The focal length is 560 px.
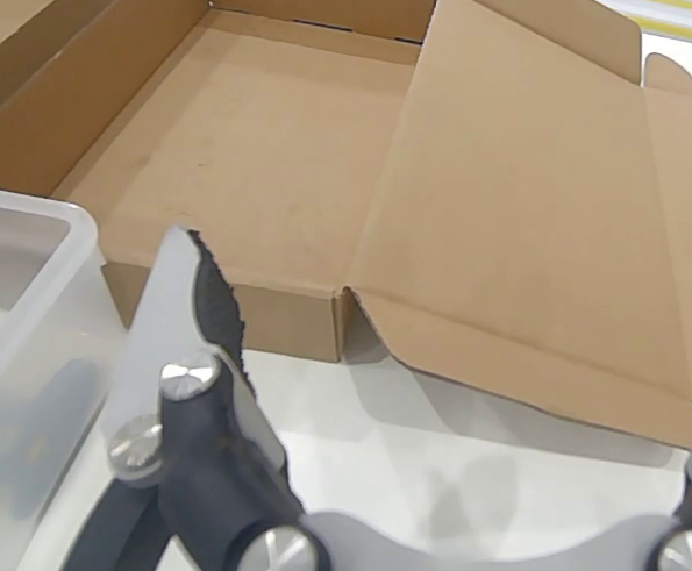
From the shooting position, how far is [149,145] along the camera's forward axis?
0.417 metres

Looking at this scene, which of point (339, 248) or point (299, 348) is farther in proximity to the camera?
point (339, 248)

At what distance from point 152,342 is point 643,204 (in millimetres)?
354

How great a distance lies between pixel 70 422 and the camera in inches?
11.43

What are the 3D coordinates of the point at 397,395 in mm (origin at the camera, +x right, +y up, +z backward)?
(28, -59, -309)

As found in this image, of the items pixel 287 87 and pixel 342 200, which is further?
pixel 287 87

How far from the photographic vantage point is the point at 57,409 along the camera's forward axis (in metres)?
0.277

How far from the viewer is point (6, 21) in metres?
0.503

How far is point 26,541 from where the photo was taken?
11.16 inches

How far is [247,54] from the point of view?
0.477 metres

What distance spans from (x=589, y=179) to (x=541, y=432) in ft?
0.566

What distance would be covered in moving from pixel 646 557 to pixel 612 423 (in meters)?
0.200

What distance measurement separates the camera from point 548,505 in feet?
0.890

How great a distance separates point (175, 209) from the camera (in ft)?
1.256

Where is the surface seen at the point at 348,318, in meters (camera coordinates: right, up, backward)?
(0.002, -0.016, -0.292)

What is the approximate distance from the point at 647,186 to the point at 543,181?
97mm

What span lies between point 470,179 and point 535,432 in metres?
0.145

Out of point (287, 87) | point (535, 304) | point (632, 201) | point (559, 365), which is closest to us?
point (559, 365)

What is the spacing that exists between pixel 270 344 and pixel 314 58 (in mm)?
271

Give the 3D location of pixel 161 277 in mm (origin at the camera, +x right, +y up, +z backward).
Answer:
(-32, 2, -111)

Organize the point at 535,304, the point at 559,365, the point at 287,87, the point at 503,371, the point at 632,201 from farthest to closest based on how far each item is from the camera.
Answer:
the point at 287,87 → the point at 632,201 → the point at 535,304 → the point at 559,365 → the point at 503,371

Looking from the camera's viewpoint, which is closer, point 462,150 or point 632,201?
point 462,150

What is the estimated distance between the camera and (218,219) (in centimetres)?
37.7
